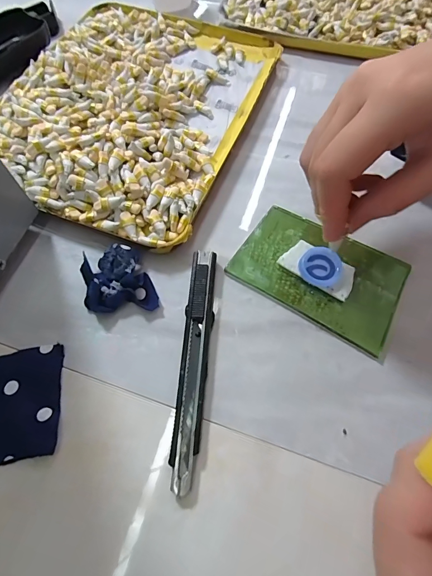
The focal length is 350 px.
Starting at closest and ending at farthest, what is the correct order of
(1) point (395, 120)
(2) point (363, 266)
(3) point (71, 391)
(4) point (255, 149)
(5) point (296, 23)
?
1. (1) point (395, 120)
2. (3) point (71, 391)
3. (2) point (363, 266)
4. (4) point (255, 149)
5. (5) point (296, 23)

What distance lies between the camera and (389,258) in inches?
9.03

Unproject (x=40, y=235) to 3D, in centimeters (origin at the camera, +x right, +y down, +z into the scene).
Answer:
(-12.4, -3.8, 24.3)

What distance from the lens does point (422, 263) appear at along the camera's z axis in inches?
9.19

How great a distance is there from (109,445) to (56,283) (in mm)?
107

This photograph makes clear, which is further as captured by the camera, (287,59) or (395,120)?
(287,59)

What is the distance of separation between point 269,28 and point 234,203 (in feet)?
0.66

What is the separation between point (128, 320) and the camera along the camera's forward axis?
21.9 cm

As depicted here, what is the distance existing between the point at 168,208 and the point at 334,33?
0.801ft

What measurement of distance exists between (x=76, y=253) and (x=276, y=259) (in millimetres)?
136

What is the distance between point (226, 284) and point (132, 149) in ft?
0.40

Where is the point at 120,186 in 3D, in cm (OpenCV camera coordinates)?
(-6.5, -7.0, 23.3)

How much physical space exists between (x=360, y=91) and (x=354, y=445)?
0.582ft

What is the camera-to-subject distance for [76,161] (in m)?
0.23

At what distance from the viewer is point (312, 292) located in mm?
221

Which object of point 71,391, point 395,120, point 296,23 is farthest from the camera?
point 296,23

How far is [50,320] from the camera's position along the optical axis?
21.8cm

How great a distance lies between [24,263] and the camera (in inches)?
9.30

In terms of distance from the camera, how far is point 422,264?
23.3 cm

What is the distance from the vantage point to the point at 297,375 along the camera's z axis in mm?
206

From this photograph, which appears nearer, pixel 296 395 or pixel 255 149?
pixel 296 395

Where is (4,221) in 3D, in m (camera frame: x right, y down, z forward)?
(-0.129, -0.040, 0.208)
